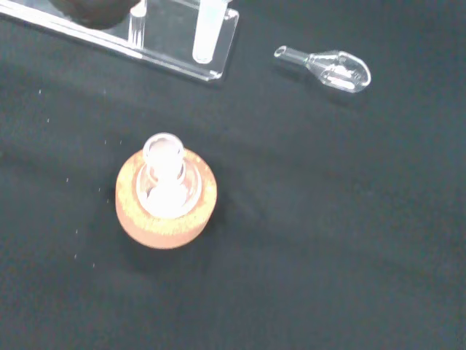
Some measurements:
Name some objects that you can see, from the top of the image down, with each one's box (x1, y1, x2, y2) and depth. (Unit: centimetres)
clear acrylic rack: [0, 0, 239, 82]; 45.8 cm
clear glass flask: [275, 46, 371, 93]; 48.3 cm
clear glass flask: [136, 133, 202, 219]; 32.8 cm
round wooden stand: [116, 149, 217, 249]; 33.3 cm

